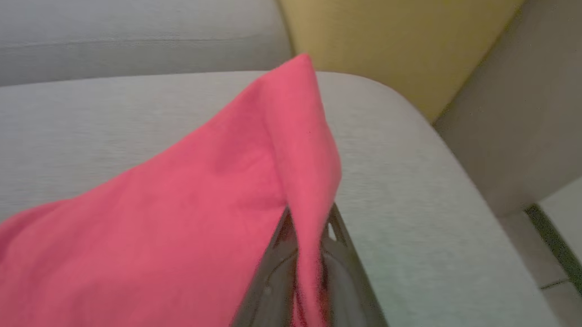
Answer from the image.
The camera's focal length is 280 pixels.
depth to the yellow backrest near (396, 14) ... 14.1 inches.
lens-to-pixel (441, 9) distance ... 14.0 inches.
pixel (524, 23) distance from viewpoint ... 15.8 inches.
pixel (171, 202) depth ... 6.6 inches.
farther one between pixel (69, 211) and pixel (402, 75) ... Pixel (402, 75).
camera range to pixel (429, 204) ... 8.2 inches.
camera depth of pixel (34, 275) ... 5.7 inches.
